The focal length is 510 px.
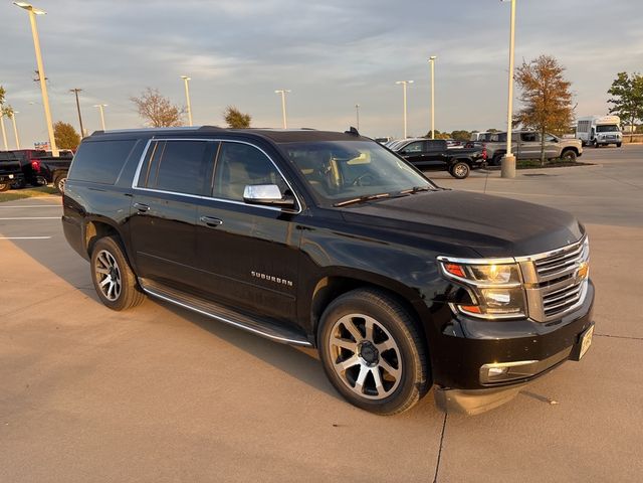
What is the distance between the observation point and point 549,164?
2641cm

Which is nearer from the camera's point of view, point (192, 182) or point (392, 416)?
point (392, 416)

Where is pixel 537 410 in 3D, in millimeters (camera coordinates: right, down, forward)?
(1417, 1106, 3365)

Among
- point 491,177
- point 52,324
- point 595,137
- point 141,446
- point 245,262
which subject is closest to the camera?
point 141,446

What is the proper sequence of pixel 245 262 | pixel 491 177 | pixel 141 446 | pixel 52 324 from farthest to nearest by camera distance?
pixel 491 177, pixel 52 324, pixel 245 262, pixel 141 446

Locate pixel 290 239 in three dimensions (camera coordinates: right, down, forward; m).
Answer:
(-0.22, -0.01, 3.62)

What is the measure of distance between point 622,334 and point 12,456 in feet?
15.4

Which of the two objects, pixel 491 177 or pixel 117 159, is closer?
pixel 117 159

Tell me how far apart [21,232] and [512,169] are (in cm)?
1766

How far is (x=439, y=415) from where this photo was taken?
337 cm

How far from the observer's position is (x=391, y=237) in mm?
3111

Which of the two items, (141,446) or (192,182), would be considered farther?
(192,182)

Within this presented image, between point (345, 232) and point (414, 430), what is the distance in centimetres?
131

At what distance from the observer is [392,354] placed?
3297mm

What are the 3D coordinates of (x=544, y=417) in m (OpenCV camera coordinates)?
(1.43, 1.12, 3.28)

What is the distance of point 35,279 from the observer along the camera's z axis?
7070 mm

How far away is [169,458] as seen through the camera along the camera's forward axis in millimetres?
2977

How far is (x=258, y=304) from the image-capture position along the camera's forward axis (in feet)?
13.0

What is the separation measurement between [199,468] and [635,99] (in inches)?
2596

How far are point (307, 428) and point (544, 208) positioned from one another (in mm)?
2266

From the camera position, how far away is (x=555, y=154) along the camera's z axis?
1104 inches

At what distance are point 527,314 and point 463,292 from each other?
0.40m

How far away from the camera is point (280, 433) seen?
10.5 ft
